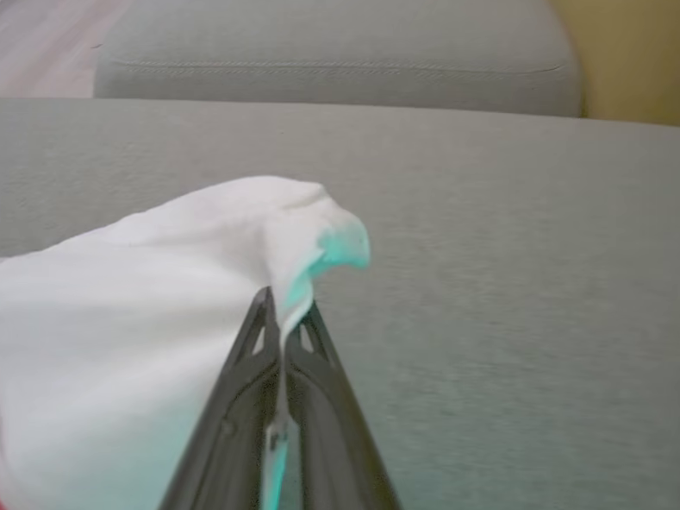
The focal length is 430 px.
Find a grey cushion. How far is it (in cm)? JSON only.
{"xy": [313, 11], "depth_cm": 46.4}
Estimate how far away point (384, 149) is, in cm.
27.3
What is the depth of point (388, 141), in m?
0.278
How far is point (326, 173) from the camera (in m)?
0.258
